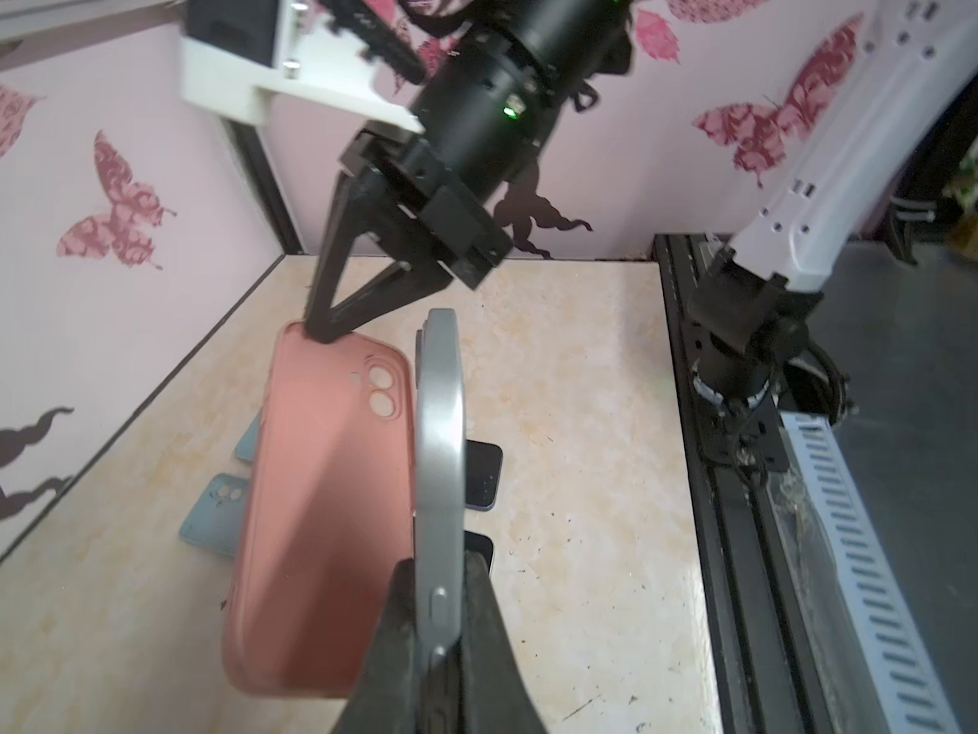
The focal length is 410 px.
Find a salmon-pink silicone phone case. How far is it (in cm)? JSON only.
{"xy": [326, 539], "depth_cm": 15.5}
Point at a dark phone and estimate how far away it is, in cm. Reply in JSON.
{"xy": [485, 454], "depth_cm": 44.4}
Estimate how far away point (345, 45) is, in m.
0.17
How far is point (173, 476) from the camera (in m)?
0.50
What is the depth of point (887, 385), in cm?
42.5
